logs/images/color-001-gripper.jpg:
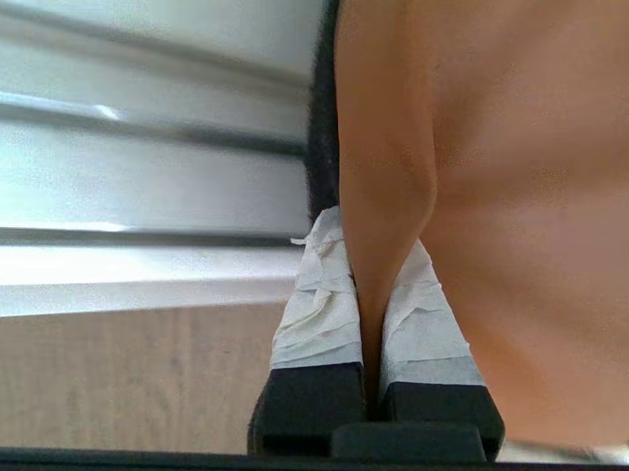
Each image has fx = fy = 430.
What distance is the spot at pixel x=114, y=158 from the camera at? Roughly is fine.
240 millimetres
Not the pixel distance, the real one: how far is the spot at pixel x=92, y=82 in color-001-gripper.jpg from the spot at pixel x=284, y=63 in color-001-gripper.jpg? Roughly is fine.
108 millimetres
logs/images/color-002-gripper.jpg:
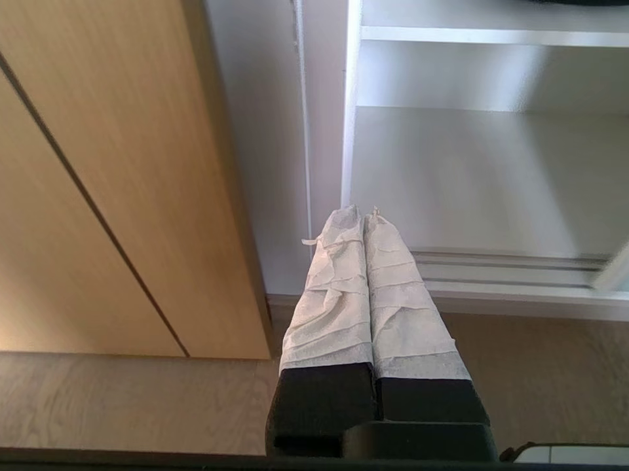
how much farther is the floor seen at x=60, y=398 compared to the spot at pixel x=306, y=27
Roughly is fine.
325 millimetres
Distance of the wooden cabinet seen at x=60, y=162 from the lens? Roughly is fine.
398 millimetres
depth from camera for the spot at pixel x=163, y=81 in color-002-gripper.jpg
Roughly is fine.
331 millimetres
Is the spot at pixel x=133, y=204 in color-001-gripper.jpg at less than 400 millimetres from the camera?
Yep
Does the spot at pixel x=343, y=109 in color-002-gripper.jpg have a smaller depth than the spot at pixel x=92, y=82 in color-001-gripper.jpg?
Nope
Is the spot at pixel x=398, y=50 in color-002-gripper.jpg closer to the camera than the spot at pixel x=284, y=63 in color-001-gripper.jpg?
Nope
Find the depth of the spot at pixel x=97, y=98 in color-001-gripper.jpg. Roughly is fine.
230 millimetres
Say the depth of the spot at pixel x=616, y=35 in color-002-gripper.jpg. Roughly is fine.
512 millimetres
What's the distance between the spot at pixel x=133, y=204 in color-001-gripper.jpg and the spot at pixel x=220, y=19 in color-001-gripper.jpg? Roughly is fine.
113 millimetres
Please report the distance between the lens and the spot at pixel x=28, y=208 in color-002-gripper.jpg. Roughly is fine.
446 millimetres
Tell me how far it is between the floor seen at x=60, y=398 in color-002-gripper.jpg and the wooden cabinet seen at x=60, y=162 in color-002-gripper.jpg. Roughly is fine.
540 millimetres
